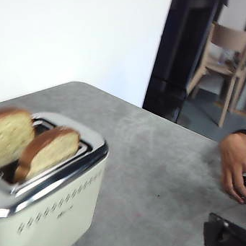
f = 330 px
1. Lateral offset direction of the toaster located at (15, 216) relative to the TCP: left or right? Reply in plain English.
Aligning the TCP with the toaster located at (15, 216) requires a shift to the left.
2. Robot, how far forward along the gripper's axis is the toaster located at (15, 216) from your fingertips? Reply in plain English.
The remaining forward travel before the fingers are even with the toaster located at (15, 216) is 8.0 inches.
